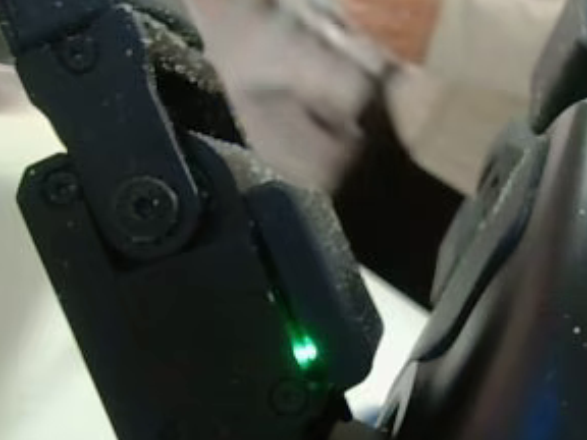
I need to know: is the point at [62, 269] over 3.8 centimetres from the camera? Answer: yes
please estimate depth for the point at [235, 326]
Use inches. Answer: Roughly 2.9 inches.
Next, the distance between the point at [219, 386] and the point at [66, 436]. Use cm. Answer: It comes to 25.7 centimetres.
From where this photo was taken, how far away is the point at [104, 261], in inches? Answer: That's 3.0 inches.
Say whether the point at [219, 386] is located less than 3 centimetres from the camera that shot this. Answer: no
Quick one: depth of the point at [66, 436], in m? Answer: Maybe 0.298 metres.
